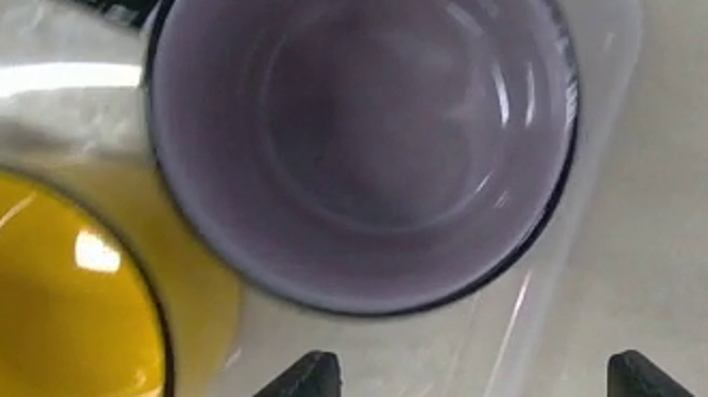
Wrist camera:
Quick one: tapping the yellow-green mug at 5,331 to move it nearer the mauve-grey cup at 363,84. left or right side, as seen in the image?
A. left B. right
A. left
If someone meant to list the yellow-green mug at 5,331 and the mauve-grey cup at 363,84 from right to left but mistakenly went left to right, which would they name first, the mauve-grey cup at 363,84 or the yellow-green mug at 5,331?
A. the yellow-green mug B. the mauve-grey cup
A. the yellow-green mug
